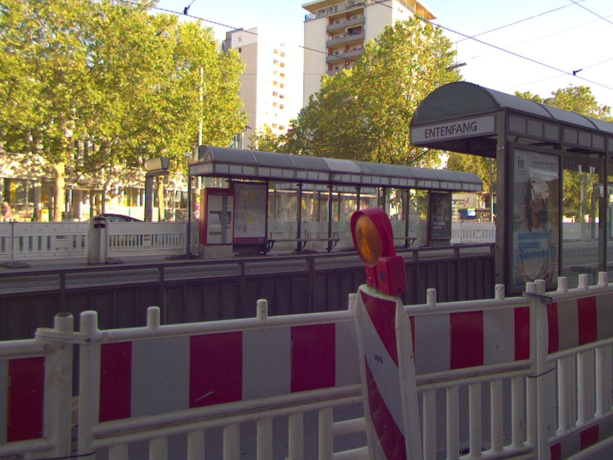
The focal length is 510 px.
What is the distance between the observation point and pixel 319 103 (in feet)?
166

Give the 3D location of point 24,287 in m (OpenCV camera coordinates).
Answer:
(-5.21, 1.02, 9.44)

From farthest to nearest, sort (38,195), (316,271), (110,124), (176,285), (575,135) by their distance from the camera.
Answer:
1. (38,195)
2. (110,124)
3. (316,271)
4. (176,285)
5. (575,135)

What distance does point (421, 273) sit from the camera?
5652mm

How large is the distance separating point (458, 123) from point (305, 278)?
5.32 m

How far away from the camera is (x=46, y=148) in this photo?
31446 millimetres

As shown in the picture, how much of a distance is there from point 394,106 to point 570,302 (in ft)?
118

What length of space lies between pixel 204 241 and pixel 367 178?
18.9 ft

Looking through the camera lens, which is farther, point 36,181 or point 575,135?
point 36,181

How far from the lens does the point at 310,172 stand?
50.1 feet

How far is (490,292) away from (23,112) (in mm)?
28670

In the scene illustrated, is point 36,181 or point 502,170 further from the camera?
point 36,181

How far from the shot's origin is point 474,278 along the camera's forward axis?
6.16m

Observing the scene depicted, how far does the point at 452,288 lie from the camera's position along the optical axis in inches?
235

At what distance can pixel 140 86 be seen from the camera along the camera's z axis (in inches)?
1396

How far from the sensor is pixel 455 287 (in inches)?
236

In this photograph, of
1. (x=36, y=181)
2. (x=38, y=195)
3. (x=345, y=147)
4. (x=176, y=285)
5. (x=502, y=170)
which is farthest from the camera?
(x=345, y=147)

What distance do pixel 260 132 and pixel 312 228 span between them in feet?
177

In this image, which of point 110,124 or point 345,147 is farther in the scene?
point 345,147

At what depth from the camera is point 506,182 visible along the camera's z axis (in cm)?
642

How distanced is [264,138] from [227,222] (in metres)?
56.2

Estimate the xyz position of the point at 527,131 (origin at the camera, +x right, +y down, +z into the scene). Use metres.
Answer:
(2.98, -1.27, 6.76)

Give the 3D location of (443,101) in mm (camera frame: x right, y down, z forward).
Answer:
(1952, -1765, 7147)
